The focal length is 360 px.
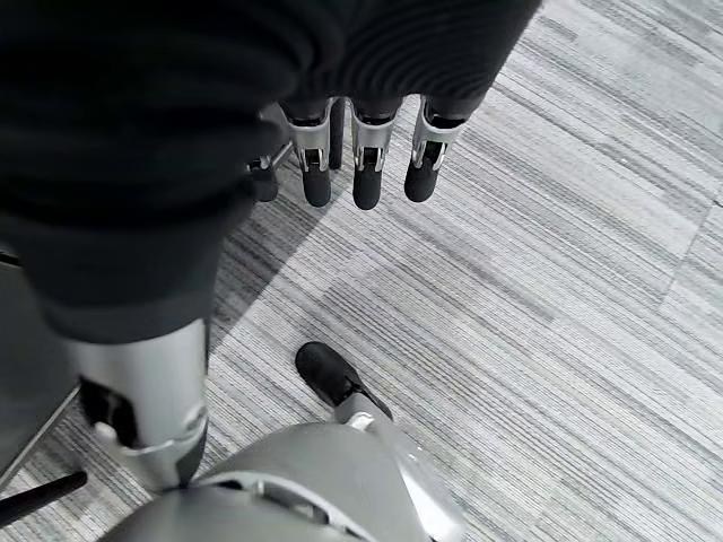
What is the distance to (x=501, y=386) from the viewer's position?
53.2 centimetres

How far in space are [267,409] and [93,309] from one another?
51.0 cm

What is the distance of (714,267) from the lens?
56.5 cm

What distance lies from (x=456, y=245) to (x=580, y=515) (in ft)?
1.40

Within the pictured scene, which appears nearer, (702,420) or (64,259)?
(64,259)

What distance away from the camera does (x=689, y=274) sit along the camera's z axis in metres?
0.56

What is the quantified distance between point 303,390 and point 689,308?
61.7 cm

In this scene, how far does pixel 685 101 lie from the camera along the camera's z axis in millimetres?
631

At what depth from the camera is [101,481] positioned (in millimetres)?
504

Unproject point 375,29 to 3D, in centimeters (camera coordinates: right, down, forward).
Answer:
(0.6, -4.4, 6.1)

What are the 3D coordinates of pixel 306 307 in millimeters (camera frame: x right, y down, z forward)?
(-58, 32, 560)

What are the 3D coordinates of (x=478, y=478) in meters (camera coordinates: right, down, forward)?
(0.193, 0.273, 0.506)

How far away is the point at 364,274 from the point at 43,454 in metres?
0.54

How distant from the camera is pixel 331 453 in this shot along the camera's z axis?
0.478 feet

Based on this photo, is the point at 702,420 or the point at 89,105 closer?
the point at 89,105

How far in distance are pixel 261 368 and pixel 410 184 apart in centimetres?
43.6

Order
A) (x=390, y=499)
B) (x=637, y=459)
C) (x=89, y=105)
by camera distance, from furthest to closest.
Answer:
(x=637, y=459), (x=390, y=499), (x=89, y=105)

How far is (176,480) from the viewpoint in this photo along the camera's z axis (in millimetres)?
101

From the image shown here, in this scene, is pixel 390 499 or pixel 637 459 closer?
pixel 390 499

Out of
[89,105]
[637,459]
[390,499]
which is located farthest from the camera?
[637,459]

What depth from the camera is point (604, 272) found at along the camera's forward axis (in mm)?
567

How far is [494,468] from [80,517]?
58.8 cm

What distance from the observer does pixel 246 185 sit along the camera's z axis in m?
0.06
